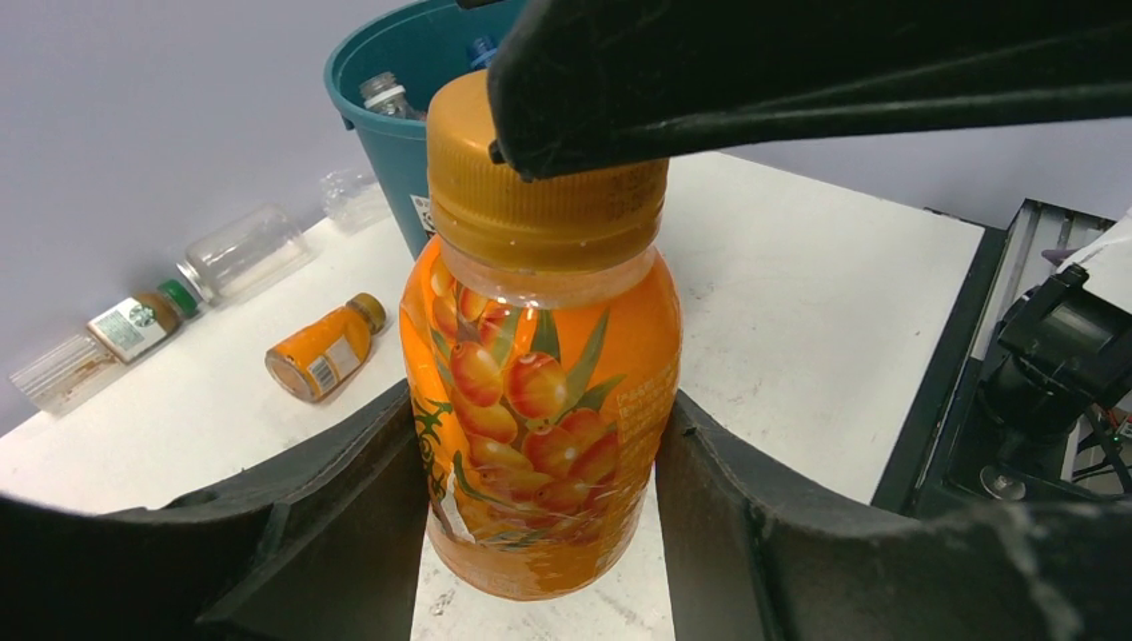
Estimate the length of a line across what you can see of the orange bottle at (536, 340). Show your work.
Physical span: about 5.2 cm
Opposite edges: (400, 321), (678, 361)
Span in the image = sqrt((678 - 400)^2 + (361 - 321)^2) = 281 px
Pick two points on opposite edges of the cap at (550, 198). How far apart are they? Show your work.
Physical span: about 3.7 cm
Opposite edges: (428, 139), (646, 246)
Span in the image = sqrt((646 - 428)^2 + (246 - 139)^2) = 243 px
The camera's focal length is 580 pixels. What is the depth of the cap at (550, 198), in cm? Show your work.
Distance from the camera = focal length * physical span / span in the image = 580 * 3.7 / 243 = 8.8 cm
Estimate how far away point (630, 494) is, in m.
0.123
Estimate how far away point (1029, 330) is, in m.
0.386
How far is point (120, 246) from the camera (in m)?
0.592
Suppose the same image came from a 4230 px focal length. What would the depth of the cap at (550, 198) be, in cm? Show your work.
Distance from the camera = focal length * physical span / span in the image = 4230 * 3.7 / 243 = 64.4 cm
